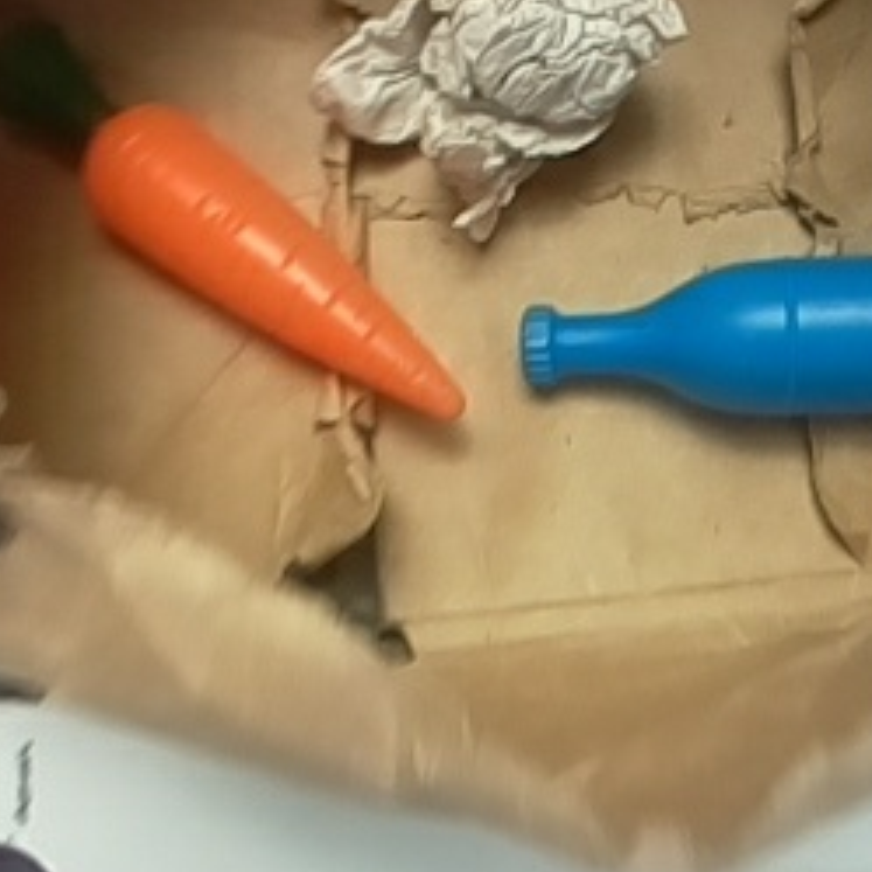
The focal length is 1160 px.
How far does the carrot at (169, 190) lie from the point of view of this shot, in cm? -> Approx. 23.2 centimeters.
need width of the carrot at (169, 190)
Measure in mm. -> Approx. 27 millimeters.
